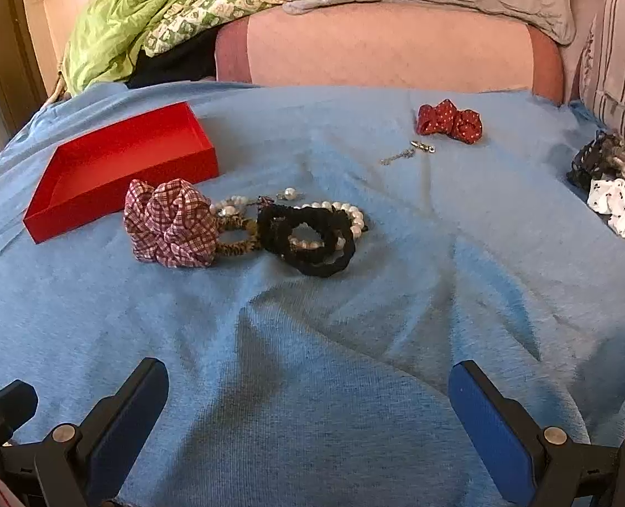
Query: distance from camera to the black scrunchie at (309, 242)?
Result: Maybe 26.7 cm.
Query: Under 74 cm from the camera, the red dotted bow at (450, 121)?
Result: Yes.
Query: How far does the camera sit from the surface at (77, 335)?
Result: Close to 20.6 cm.
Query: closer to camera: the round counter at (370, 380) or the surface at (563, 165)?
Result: The round counter at (370, 380), by the look of it.
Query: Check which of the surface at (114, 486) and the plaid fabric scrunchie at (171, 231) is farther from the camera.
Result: The farther one is the plaid fabric scrunchie at (171, 231).
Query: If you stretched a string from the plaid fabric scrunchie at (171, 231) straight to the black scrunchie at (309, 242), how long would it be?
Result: Roughly 10.7 cm.
